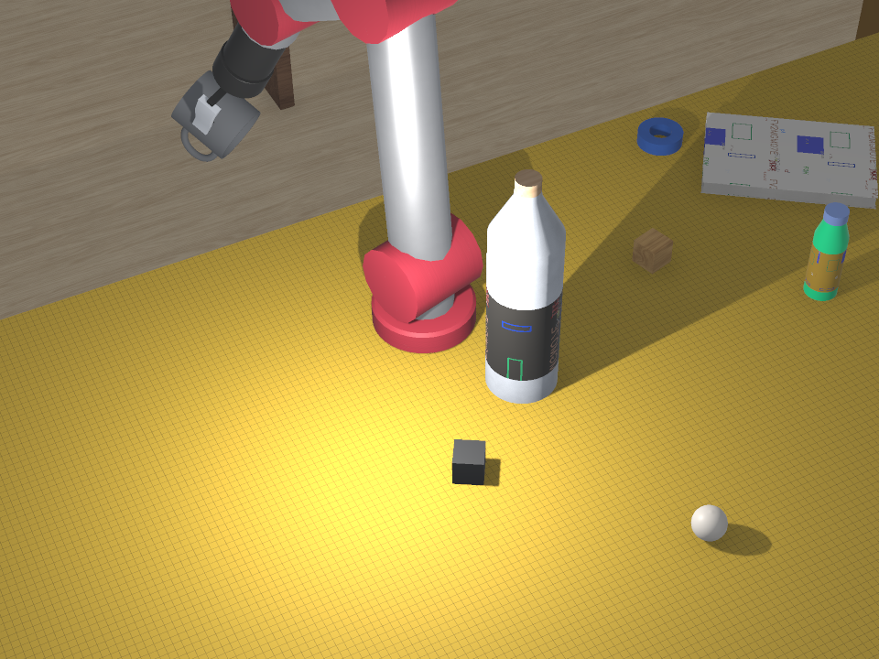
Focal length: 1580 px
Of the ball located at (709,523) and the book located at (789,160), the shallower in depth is the ball.
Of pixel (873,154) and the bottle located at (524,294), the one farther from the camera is pixel (873,154).
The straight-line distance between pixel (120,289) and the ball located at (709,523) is 82 cm.
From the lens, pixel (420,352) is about 195 cm away.
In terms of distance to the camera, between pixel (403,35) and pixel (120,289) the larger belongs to pixel (120,289).
